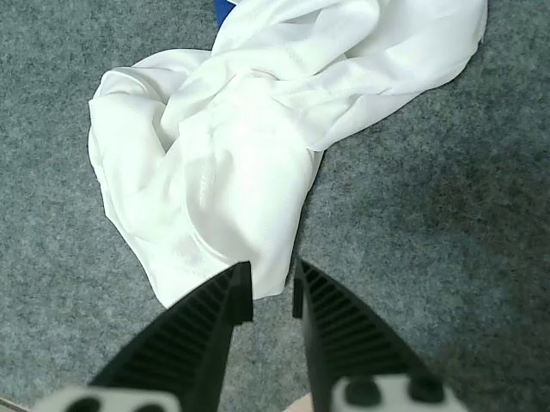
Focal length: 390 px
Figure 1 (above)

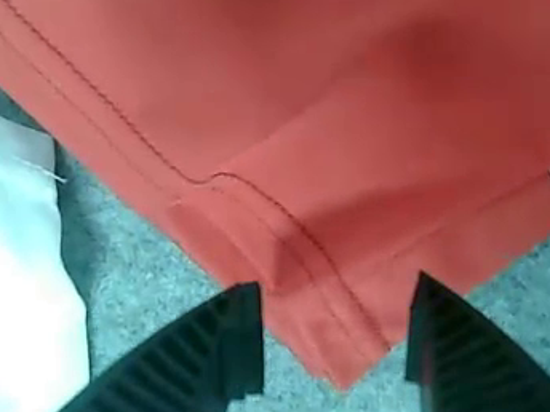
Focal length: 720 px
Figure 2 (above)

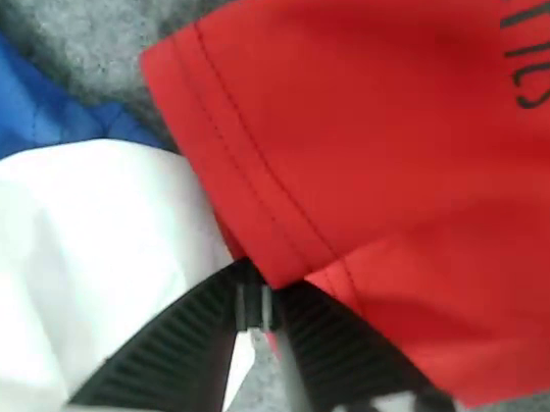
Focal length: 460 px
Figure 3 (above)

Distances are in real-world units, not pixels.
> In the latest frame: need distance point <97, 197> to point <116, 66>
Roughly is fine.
0.04 m
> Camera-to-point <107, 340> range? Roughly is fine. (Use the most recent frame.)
0.13 m
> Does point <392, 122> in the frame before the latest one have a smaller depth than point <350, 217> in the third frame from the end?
yes
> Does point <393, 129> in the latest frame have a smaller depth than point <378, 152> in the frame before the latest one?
yes
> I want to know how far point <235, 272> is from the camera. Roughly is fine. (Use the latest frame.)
0.12 m
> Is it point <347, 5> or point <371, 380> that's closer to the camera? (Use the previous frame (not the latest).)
point <347, 5>
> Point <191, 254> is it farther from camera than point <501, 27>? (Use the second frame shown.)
yes
